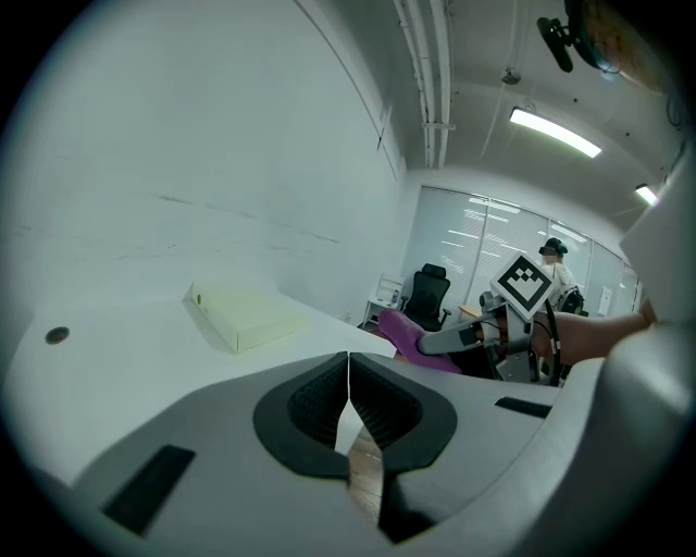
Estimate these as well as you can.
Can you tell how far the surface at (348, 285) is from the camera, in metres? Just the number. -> 1.612
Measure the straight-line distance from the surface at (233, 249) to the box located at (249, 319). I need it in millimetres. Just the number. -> 326
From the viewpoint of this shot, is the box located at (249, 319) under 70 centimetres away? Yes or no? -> Yes.
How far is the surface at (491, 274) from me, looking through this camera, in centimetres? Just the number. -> 218.2
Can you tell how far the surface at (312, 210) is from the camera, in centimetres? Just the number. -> 86.2
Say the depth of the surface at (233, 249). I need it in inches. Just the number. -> 20.9
